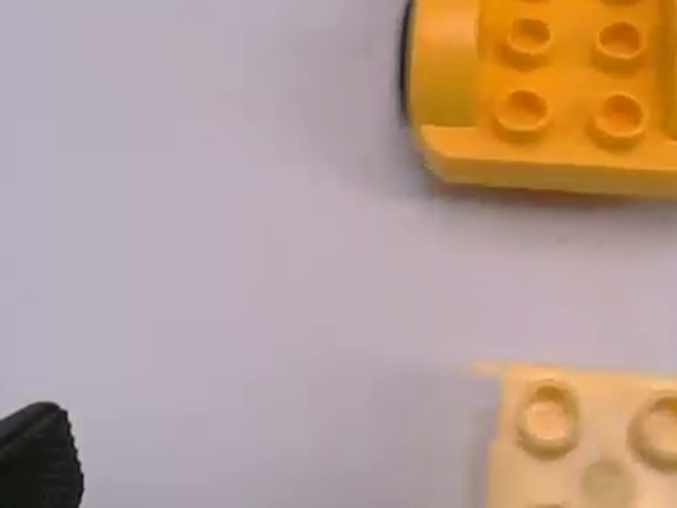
Is 39 mm more than the distance from the fingertips to the yellow car? -> no
Is 10 mm more than the distance from the fingertips to the loose block? -> no
